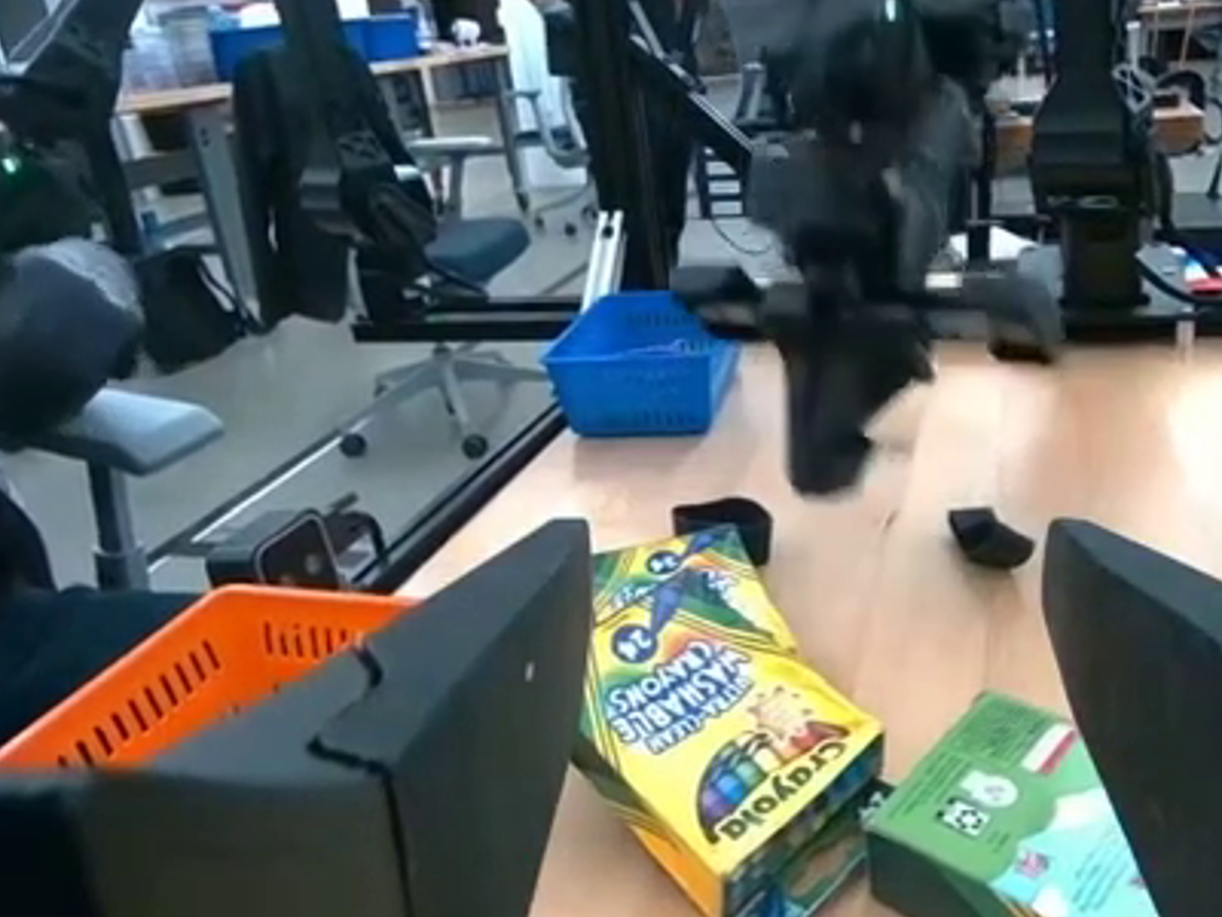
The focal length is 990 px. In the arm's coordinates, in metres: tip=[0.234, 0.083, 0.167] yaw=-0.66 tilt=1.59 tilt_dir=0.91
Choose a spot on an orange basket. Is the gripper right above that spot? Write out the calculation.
Orange basket: at (248, 640)
Spot straight below the gripper: below the image
Error right in the image: about -0.202 m
Error up in the image: about 0.211 m
Image right, in the arm's axes = (cos(yaw), sin(yaw)) = (cos(-0.66), sin(-0.66)) = (0.790, -0.613)
Image up, in the arm's axes = (-sin(yaw), cos(yaw)) = (0.613, 0.790)
Move = error right * image right + error up * image up = -0.202 * (0.790, -0.613) + 0.211 * (0.613, 0.790) = (-0.030, 0.291) m
Target = tip + move = (0.234, 0.083) + (-0.030, 0.291) = (0.204, 0.374) m
Length of the move = sqrt((-0.030)^2 + 0.291^2) = 0.293 m
Lined up (within 0.02 m)? 0.293 >= 0.02, so no
